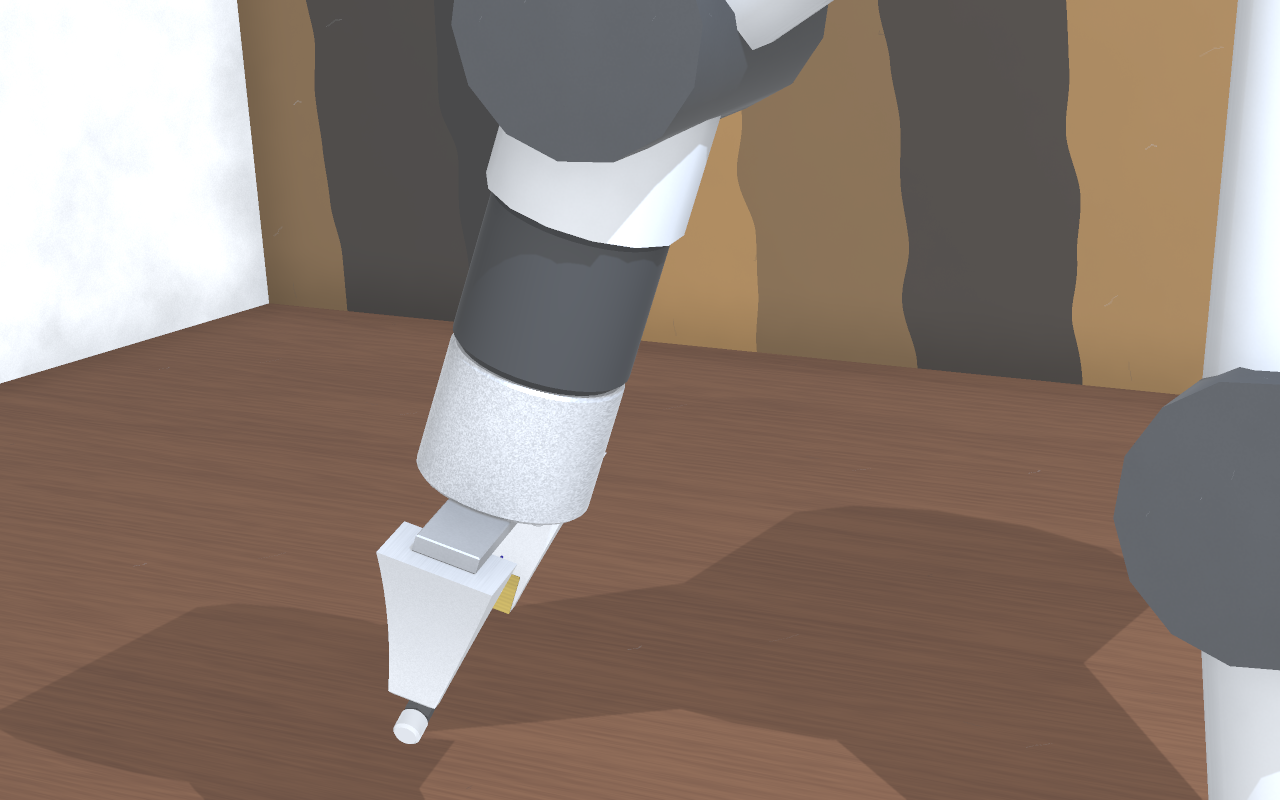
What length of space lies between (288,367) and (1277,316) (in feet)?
3.713

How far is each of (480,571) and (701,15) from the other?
19.6 cm

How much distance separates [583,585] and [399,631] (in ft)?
1.465

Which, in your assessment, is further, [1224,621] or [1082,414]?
[1082,414]

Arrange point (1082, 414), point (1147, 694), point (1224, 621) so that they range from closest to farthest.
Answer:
point (1224, 621) < point (1147, 694) < point (1082, 414)

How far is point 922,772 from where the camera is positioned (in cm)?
136.9

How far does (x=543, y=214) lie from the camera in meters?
1.165

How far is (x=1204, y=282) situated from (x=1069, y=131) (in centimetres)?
10.6

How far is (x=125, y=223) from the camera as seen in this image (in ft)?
7.242

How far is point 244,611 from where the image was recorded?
1.646 m

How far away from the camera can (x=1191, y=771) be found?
1.346 m

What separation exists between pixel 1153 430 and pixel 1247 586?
2.05 inches

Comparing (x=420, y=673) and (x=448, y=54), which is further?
(x=448, y=54)

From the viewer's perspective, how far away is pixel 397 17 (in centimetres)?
217.9

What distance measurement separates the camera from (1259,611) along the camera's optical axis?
106.6 cm

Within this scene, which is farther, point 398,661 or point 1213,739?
point 398,661

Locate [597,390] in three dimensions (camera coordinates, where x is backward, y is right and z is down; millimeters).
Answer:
(-1195, -14, -3)

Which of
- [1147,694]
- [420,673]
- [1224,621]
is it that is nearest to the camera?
[1224,621]

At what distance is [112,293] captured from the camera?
2.204 meters

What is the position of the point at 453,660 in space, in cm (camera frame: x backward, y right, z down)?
(-119.9, -6.0, 8.4)

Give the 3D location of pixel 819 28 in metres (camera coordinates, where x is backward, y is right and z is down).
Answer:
(-1.191, 0.057, -0.119)

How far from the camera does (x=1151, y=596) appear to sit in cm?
108.1

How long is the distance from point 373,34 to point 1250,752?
119.3 centimetres
